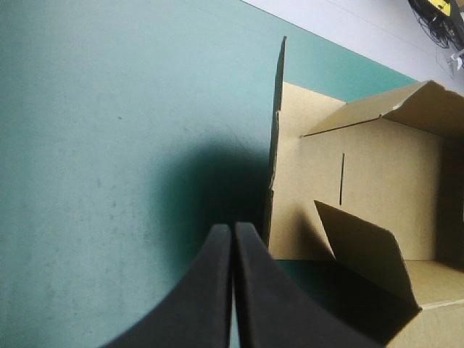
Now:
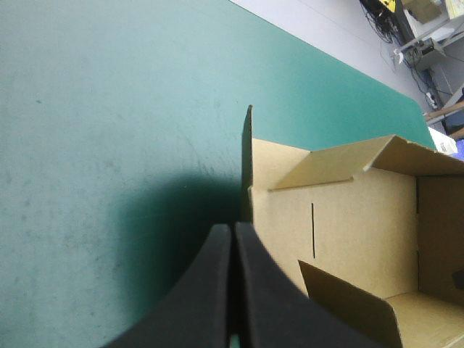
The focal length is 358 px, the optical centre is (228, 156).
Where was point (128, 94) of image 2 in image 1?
[191, 111]
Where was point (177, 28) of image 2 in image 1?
[233, 49]
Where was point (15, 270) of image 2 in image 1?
[104, 263]
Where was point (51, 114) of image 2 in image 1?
[129, 130]
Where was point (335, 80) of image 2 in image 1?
[387, 89]
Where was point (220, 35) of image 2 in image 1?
[272, 52]
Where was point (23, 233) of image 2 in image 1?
[110, 232]
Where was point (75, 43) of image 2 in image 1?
[147, 67]
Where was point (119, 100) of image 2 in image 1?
[184, 116]
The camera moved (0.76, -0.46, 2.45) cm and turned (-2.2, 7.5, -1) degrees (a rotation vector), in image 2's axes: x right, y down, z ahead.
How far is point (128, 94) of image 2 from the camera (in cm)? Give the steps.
In image 1: (191, 111)
Lens distortion: small
With the camera's turn undone = (191, 111) rotated by (2.2, -7.5, 1) degrees = (143, 95)
Parallax in x = 143 − 128 = 15 px
Pixels from centre = 143 − 228 = -85 px
Depth = (focal length × move right − pixels from centre × move ahead) / parallax = (358 × 0.76 − (-85) × 2.45) / 15 = (272.08 − (-208.25)) / 15 = 480.33 / 15 = 32.0 cm
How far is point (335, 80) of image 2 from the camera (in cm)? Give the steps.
In image 1: (387, 89)
Lens distortion: small
With the camera's turn undone = (387, 89) rotated by (2.2, -7.5, 1) degrees = (336, 80)
Parallax in x = 336 − 335 = 1 px, too small to triangulate
Estimated depth ≈ 62.9 cm
